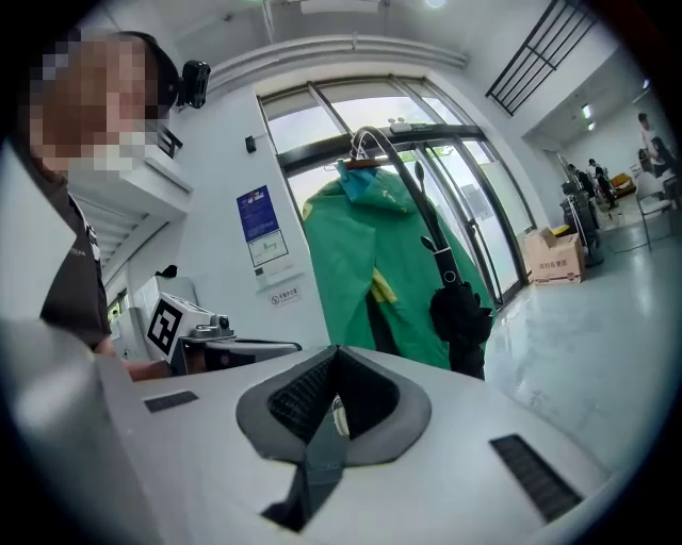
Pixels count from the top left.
Between the umbrella at [460, 314] and the spot at pixel [310, 209], the one more in the foreground is the umbrella at [460, 314].
The spot at pixel [323, 124] is at a depth of 180.7 cm.
Comparing the spot at pixel [272, 252] and the spot at pixel [445, 293], the more distant object is the spot at pixel [272, 252].
The straight-line distance between the umbrella at [460, 314] and the spot at pixel [253, 186] is 166.9 cm.
Measured from the camera, the farther of the spot at pixel [253, 186] and the spot at pixel [408, 268] is the spot at pixel [253, 186].
The spot at pixel [310, 249] sits 38.1 cm from the camera.
The Euclidean distance from the spot at pixel [310, 209] to the spot at pixel [272, 252] measures 93.9 cm.
